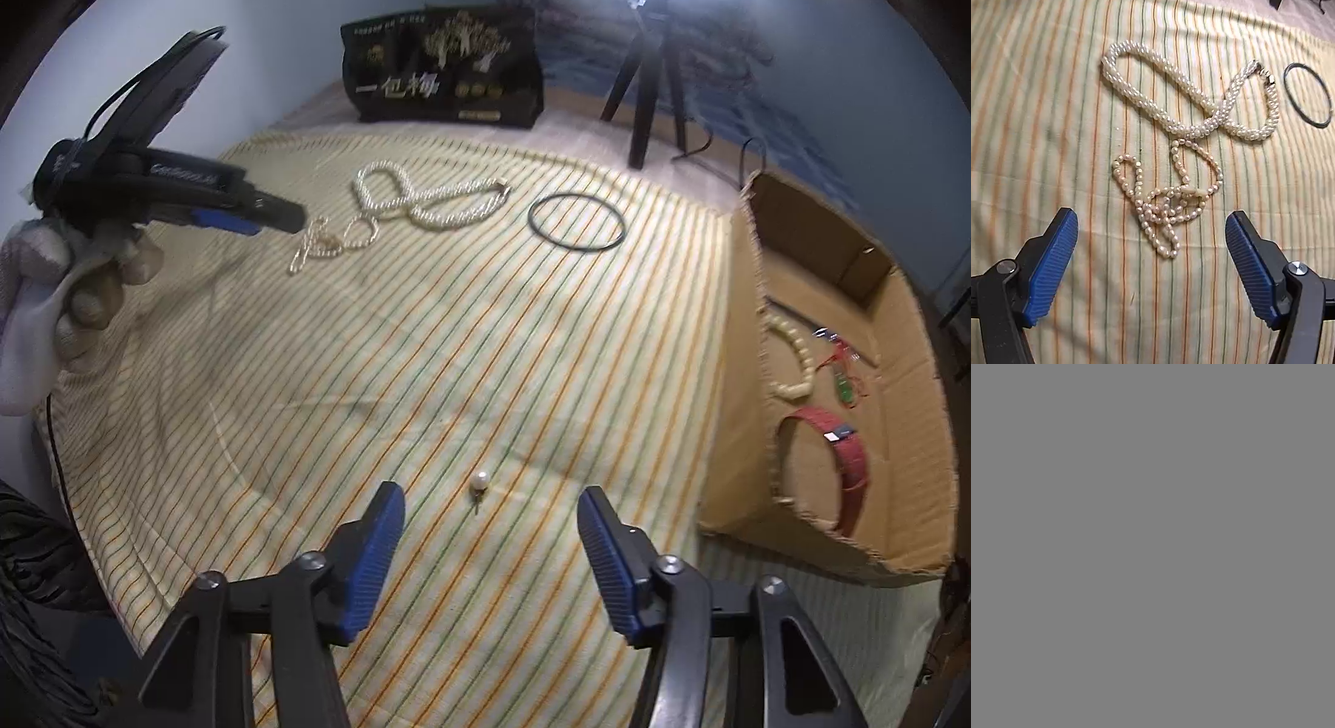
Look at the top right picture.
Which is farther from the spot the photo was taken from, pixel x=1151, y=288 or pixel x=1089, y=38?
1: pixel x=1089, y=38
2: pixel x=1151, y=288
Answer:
1
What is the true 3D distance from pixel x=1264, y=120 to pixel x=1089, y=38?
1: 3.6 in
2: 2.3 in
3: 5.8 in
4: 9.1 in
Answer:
3
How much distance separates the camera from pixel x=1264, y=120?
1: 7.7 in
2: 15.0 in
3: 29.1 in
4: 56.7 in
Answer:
1
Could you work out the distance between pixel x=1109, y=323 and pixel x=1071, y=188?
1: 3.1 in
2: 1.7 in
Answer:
1
